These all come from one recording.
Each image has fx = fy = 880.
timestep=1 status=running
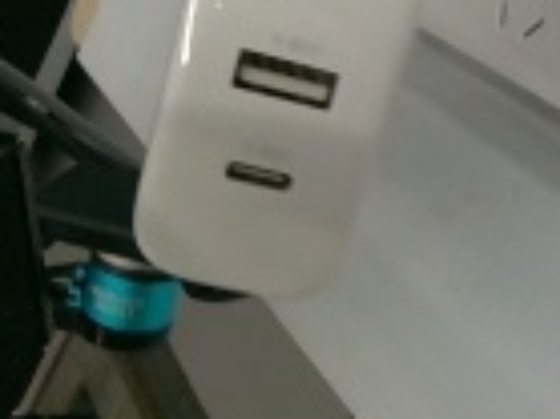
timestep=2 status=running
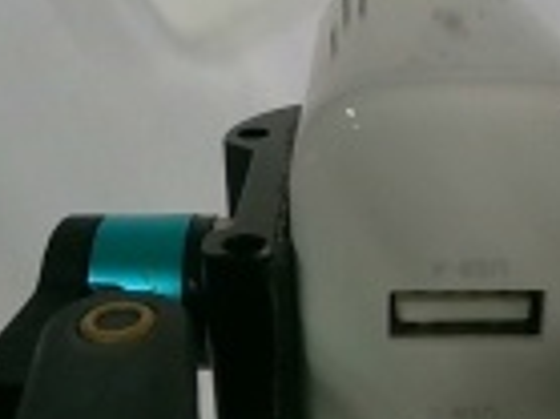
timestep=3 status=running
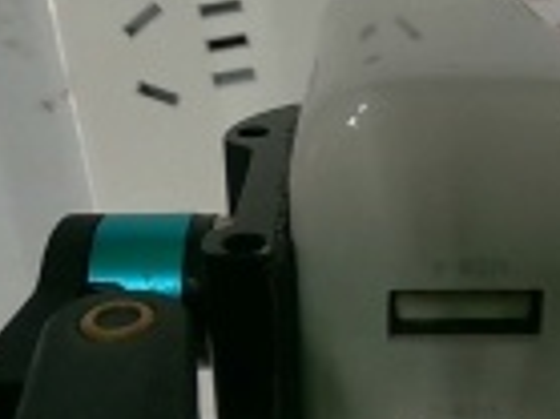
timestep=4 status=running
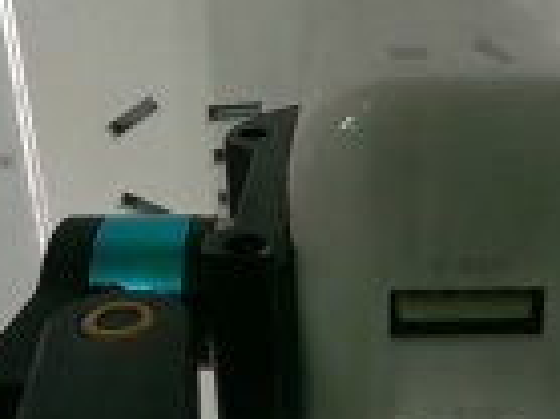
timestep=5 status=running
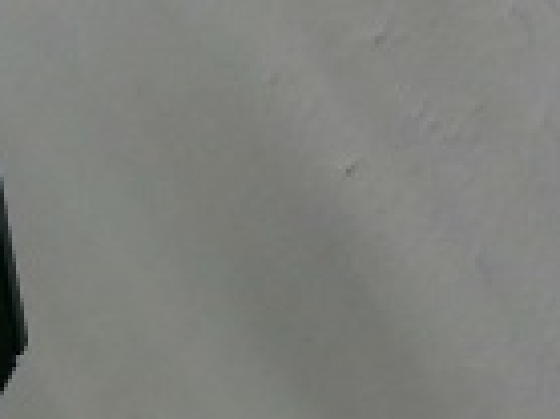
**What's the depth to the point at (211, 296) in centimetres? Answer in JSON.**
{"answer_cm": 21.0}

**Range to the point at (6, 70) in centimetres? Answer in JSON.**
{"answer_cm": 21.0}

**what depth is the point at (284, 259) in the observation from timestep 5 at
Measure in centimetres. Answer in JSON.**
{"answer_cm": 21.1}

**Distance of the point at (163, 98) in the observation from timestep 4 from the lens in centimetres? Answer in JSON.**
{"answer_cm": 12.5}

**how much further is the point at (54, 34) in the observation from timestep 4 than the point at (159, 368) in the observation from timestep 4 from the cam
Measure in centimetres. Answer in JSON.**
{"answer_cm": 5.2}

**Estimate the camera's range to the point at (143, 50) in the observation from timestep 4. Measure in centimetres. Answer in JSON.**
{"answer_cm": 12.2}

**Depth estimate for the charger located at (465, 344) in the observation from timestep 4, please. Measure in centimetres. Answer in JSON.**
{"answer_cm": 8.4}

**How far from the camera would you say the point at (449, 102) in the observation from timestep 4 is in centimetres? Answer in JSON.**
{"answer_cm": 7.6}

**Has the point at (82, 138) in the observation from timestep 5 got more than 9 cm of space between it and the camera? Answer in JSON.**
{"answer": true}

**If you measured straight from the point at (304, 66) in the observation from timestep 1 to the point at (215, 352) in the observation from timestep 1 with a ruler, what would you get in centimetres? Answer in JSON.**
{"answer_cm": 176.6}

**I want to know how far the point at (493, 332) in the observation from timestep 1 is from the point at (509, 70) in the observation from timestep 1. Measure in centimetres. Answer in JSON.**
{"answer_cm": 8.3}

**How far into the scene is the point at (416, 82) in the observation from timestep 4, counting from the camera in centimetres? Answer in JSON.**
{"answer_cm": 7.6}

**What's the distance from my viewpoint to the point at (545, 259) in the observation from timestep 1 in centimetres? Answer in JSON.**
{"answer_cm": 26.5}

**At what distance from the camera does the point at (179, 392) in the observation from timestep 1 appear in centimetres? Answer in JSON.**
{"answer_cm": 192.1}

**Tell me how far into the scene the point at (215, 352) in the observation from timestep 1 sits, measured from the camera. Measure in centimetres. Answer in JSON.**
{"answer_cm": 184.0}

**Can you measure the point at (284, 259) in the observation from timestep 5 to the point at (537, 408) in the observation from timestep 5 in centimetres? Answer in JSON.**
{"answer_cm": 7.3}

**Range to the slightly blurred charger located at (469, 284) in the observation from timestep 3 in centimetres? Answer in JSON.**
{"answer_cm": 8.2}

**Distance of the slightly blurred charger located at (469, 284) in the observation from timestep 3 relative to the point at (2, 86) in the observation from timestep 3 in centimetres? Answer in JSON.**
{"answer_cm": 13.8}

